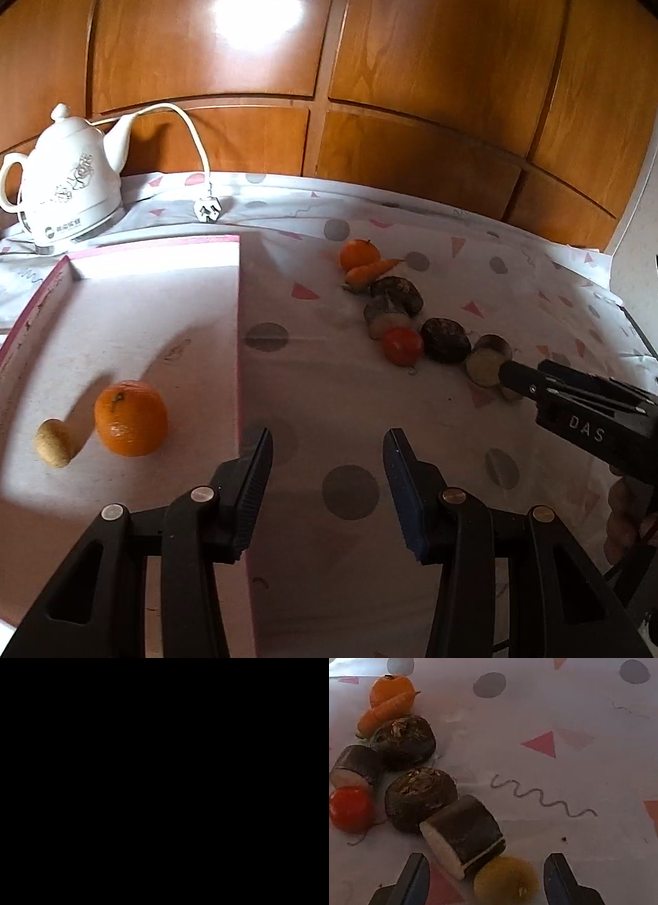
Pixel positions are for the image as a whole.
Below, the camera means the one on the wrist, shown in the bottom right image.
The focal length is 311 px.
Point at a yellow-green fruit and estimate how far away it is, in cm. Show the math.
Pixel: (505, 883)
Endpoints: (478, 902), (532, 866)
Span in pixels = √((532 − 478)² + (902 − 866)²) = 65 px
Physical span ≈ 2.9 cm
Depth = focal length × physical span / span in pixels = 311 × 2.9 / 65 = 13.9 cm
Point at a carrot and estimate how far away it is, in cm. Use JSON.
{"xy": [387, 713], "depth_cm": 22.2}
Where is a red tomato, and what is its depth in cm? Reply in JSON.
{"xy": [349, 808], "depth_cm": 16.4}
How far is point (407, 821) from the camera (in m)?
0.164
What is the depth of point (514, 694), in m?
0.255
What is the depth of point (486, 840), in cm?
13.6
